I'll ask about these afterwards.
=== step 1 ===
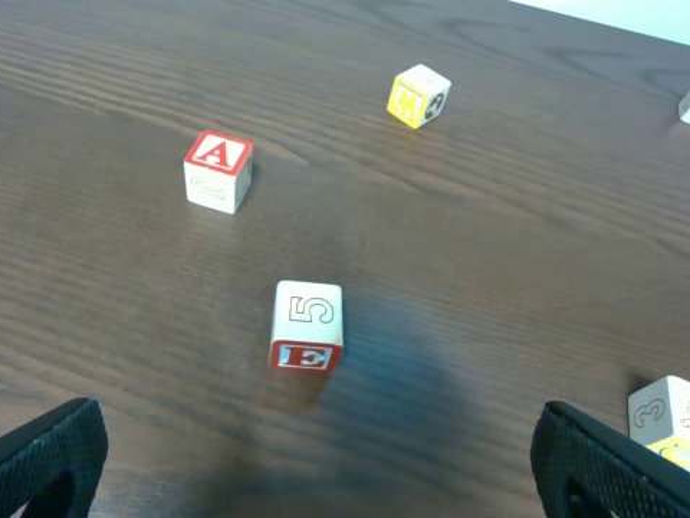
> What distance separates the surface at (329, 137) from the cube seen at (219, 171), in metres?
0.107
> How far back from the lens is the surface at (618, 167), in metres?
0.372
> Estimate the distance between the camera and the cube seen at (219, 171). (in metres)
0.244
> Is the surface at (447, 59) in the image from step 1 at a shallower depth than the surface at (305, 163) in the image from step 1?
No.
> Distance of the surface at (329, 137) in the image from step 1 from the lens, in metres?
0.327
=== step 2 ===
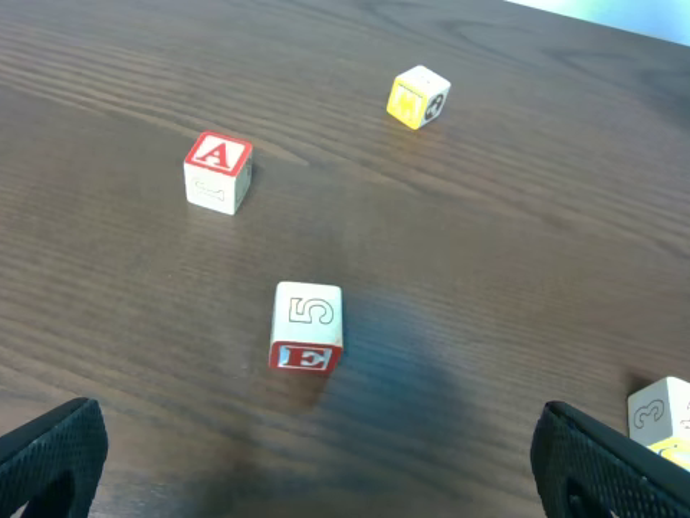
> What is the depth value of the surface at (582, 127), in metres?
0.400
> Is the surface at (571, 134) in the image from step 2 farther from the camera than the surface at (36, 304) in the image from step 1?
Yes.
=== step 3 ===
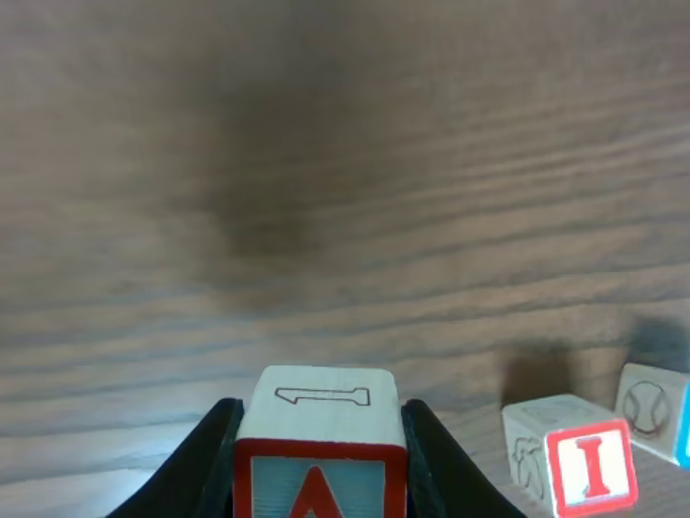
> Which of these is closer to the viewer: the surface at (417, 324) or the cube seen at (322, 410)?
cube seen at (322, 410)
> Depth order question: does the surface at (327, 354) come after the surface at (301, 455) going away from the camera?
Yes.
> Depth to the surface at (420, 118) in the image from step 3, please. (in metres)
0.184
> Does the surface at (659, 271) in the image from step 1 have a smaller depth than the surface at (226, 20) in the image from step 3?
No.
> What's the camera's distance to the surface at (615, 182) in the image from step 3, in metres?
0.196
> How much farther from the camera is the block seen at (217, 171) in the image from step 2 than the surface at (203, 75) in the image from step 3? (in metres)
0.072
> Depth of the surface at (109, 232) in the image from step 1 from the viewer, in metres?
0.244
